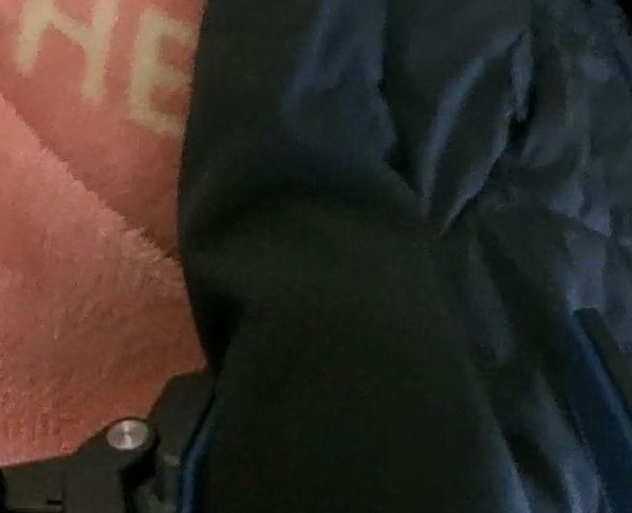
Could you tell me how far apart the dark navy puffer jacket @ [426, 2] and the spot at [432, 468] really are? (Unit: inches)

5.0 inches

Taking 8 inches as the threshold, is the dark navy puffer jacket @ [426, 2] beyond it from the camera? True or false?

False

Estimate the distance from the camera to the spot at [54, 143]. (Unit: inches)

4.4 inches

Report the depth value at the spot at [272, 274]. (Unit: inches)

4.1 inches

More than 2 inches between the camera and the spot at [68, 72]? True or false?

True

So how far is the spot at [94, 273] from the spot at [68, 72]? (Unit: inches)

1.7 inches

